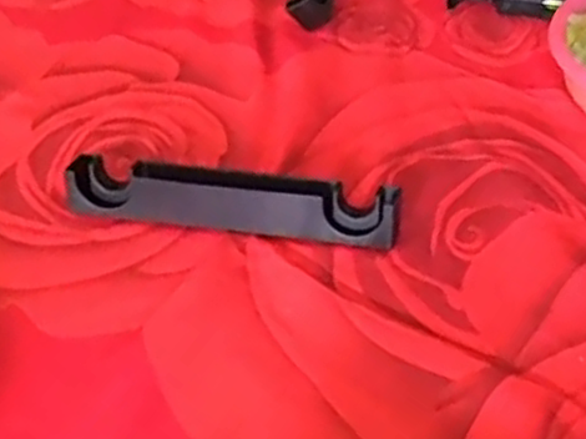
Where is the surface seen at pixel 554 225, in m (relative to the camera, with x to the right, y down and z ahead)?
(0.155, 0.004, 0.495)

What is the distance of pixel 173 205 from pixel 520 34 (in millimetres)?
307

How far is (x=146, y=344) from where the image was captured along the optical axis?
46.1 centimetres

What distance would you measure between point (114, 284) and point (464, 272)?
0.20 m

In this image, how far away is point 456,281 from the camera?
0.48 meters

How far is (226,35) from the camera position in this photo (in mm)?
668

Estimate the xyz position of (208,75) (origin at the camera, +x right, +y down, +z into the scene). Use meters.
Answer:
(-0.061, -0.107, 0.637)

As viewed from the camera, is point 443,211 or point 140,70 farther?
point 140,70

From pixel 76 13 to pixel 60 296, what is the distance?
302 mm

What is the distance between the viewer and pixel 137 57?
65.9cm

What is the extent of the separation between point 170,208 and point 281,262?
0.08m

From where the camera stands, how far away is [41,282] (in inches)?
19.97

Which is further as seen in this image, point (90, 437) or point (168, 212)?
point (168, 212)

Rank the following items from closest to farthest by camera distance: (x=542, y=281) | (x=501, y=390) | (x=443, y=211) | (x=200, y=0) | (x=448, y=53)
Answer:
(x=501, y=390), (x=542, y=281), (x=443, y=211), (x=448, y=53), (x=200, y=0)

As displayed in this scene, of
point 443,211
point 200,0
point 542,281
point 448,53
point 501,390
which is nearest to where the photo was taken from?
point 501,390

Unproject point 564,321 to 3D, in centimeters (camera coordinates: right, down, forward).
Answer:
(14.4, 5.4, 44.7)

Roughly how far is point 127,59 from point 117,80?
0.03 metres

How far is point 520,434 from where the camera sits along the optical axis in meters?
0.40

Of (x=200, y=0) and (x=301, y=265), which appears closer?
(x=301, y=265)

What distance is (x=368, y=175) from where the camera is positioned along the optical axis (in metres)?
0.54

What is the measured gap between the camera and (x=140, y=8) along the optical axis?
2.339ft

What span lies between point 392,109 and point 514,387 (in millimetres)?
239

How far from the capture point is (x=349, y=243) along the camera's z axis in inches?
19.67
